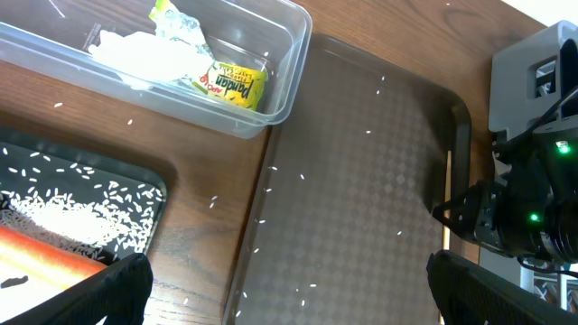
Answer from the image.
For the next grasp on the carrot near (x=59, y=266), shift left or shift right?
left
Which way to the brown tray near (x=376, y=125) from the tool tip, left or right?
right
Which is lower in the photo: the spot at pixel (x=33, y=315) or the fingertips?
the spot at pixel (x=33, y=315)
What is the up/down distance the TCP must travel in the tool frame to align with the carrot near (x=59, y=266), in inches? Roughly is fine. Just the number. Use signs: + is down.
+5
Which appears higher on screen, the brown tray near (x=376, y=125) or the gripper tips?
the brown tray near (x=376, y=125)
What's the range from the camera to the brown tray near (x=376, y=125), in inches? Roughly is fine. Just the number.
16
